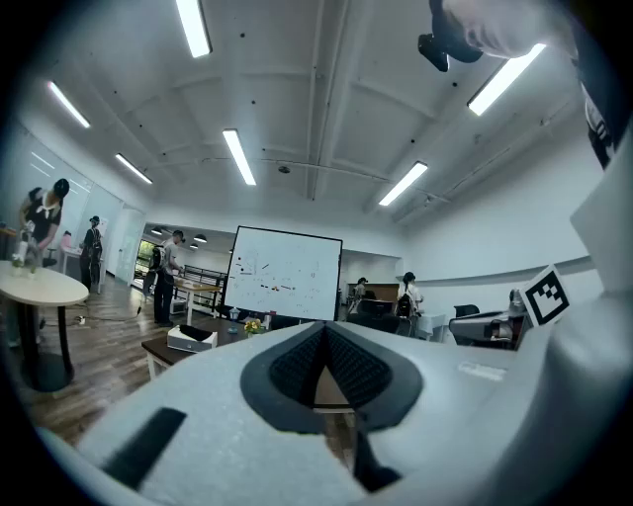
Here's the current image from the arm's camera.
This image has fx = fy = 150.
Query: Depth reading at the point at 375,186? Reply in plain English.
Result: From the lens, the point at 375,186 is about 3.12 m away.
Query: Depth reading at the point at 447,270? Reply in plain English.
Result: From the lens, the point at 447,270 is about 2.47 m away.
Query: Depth reading at the point at 360,243? Reply in plain English.
Result: From the lens, the point at 360,243 is about 3.74 m away.
Query: Depth reading at the point at 242,295? Reply in plain English.
Result: From the lens, the point at 242,295 is about 1.41 m away.
Query: Depth reading at the point at 440,292? Reply in plain English.
Result: From the lens, the point at 440,292 is about 2.60 m away.
Query: Depth reading at the point at 393,120? Reply in plain English.
Result: From the lens, the point at 393,120 is about 1.61 m away.
